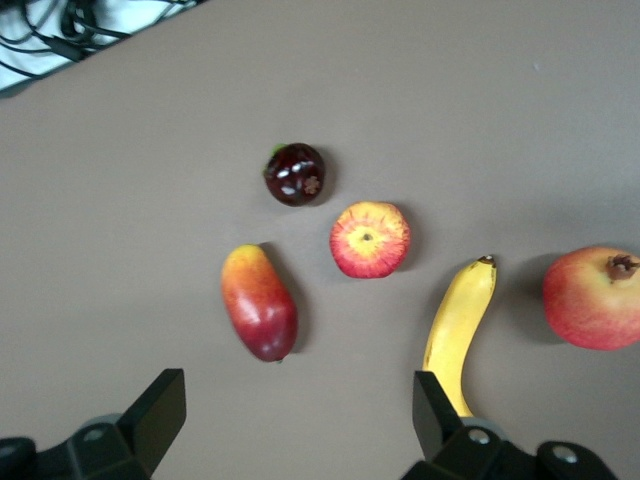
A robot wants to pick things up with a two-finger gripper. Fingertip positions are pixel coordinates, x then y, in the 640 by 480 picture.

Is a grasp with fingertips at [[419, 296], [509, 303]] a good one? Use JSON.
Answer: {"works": true}

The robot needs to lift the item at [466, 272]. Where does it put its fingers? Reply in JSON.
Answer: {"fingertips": [[417, 325], [483, 336]]}

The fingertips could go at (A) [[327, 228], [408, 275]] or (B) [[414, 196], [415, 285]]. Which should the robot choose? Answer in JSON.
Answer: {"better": "A", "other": "slips"}

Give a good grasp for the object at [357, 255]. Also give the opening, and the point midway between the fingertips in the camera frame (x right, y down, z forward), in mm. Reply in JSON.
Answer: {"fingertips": [[359, 192], [386, 287]], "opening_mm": 90, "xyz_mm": [45, -4, 356]}

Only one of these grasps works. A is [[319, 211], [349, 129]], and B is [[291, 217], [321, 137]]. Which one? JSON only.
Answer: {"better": "B", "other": "slips"}

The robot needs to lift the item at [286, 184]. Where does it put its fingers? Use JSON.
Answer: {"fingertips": [[288, 215], [310, 135]]}

